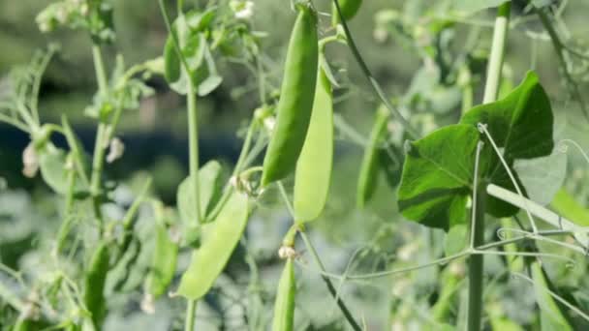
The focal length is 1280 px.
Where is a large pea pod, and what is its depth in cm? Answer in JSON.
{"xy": [317, 155], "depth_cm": 56.2}
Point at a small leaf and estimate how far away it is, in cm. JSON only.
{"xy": [203, 191], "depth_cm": 67.6}
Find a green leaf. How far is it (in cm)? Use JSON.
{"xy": [456, 157], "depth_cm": 58.8}
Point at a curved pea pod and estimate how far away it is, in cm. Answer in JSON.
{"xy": [294, 98], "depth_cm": 53.5}
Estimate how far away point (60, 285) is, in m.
0.668
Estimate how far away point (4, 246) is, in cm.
86.2
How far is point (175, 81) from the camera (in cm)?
68.3
